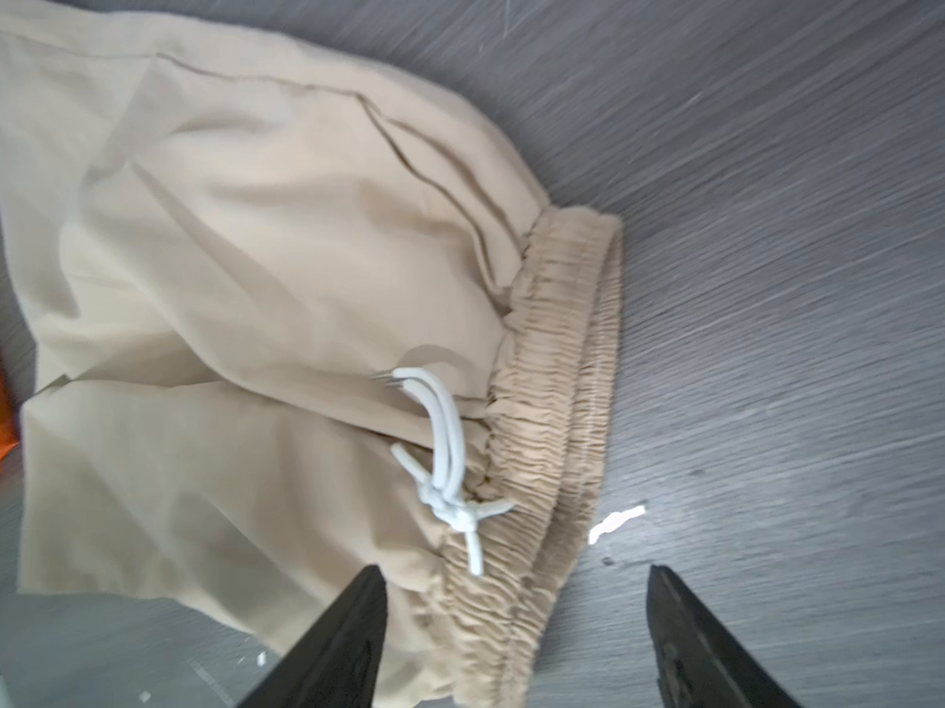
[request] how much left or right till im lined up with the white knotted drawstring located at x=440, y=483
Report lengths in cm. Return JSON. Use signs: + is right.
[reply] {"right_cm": -3.0}
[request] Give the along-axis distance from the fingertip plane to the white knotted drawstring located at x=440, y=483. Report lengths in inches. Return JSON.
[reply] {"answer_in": 2.6}
